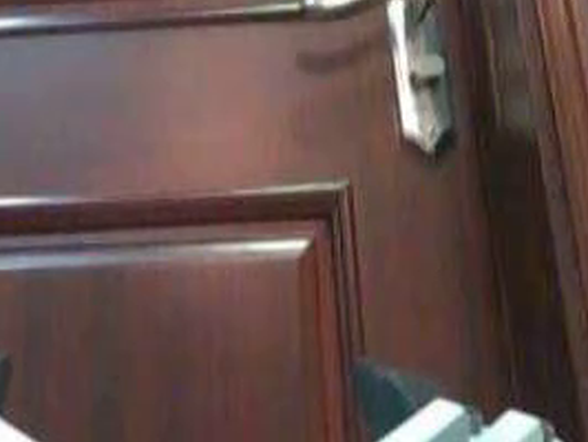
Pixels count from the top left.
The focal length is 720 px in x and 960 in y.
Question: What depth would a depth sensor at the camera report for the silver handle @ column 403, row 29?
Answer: approximately 66.8 centimetres

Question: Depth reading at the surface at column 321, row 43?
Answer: approximately 67.6 centimetres

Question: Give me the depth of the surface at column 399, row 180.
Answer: approximately 65.6 centimetres

